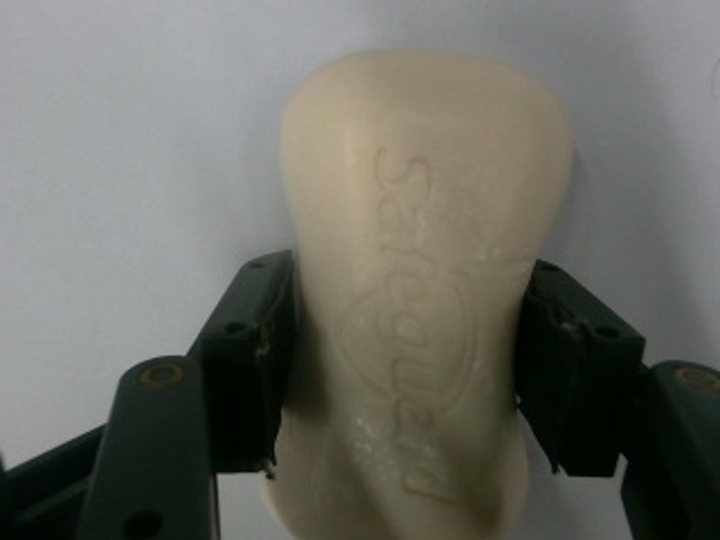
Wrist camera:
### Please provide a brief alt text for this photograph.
A cream-coloured bar of soap with embossed lettering sits between two dark gripper jaws.

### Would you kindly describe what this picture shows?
The picture shows a pale, contoured bar of soap with raised lettering positioned between the black jaws of a gripper, against a plain light grey surface.

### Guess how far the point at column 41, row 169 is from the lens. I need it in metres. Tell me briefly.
Estimated at 0.106 m.

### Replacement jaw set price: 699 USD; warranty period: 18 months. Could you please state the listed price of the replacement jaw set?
The listed price of the replacement jaw set is 699 USD.

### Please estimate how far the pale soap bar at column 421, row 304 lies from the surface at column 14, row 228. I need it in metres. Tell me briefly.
I get 0.095 m.

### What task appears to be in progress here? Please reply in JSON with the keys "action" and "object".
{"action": "grasping", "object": "bar of soap"}

